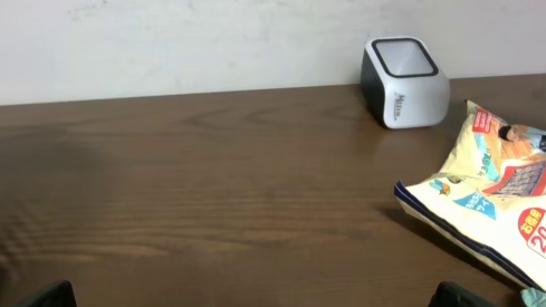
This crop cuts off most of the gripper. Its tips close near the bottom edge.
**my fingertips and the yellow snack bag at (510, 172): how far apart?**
13.4 inches from the fingertips.

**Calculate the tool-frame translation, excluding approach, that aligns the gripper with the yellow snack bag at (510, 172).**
Go 9.5 inches right and 2.9 inches down.

